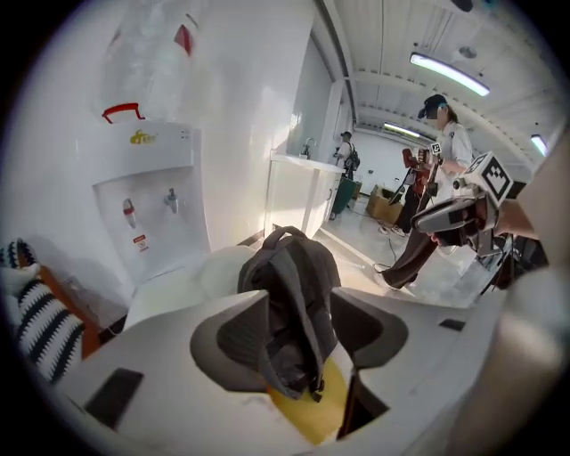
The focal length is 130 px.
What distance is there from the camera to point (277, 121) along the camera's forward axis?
2.945 ft

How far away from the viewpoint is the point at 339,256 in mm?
1257

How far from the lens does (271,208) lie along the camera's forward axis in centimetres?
118.9

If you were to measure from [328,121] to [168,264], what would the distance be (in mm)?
3056

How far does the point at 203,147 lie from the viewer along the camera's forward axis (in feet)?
1.700

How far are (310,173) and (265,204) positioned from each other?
0.487 metres

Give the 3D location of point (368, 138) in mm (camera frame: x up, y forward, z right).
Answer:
(3278, 4156, 2895)

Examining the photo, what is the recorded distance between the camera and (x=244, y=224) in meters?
1.022

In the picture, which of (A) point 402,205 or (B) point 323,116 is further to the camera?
(A) point 402,205

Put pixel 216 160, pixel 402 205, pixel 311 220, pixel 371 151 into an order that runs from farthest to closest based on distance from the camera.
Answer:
pixel 371 151
pixel 402 205
pixel 311 220
pixel 216 160

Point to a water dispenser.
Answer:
[147, 206]

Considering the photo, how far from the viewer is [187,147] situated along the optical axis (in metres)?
0.246

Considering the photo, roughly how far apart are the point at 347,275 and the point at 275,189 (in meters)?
0.948

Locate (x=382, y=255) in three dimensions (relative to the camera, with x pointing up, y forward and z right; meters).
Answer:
(-0.363, 1.405, 1.084)

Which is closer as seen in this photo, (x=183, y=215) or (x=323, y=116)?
(x=183, y=215)

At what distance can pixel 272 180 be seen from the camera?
108.2cm

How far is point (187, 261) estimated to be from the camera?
35.2cm

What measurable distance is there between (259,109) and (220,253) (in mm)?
904
